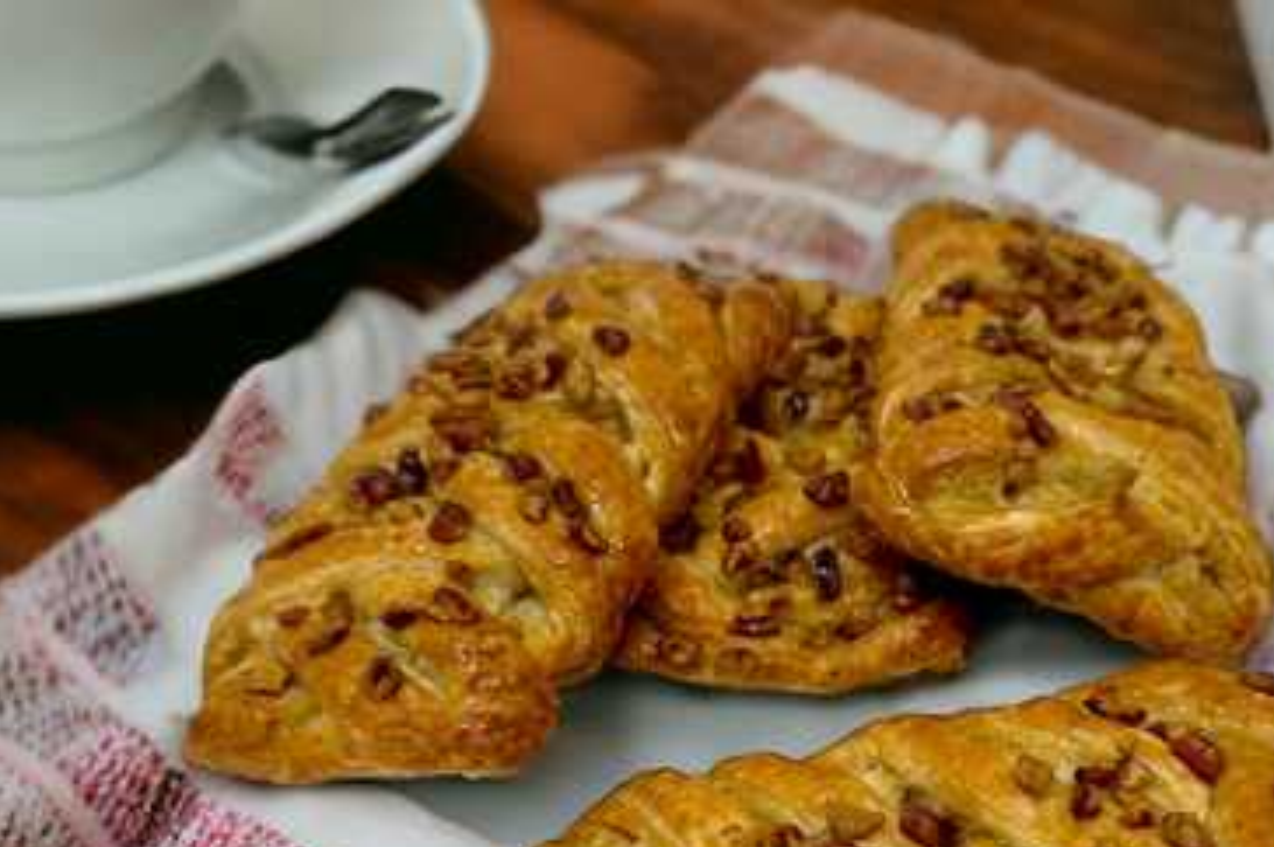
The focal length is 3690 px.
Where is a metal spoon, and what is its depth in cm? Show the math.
Location: (351, 131)
Endpoints: (229, 134), (449, 117)
Span in the image = √((449 − 229)² + (134 − 117)²) = 221 px
Real span ≈ 4.1 cm
Depth = focal length × real span ÷ span in the image = 3690 × 4.1 ÷ 221 = 68.5 cm
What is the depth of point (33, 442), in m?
0.638
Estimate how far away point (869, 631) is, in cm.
57.9
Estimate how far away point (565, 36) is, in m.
0.752
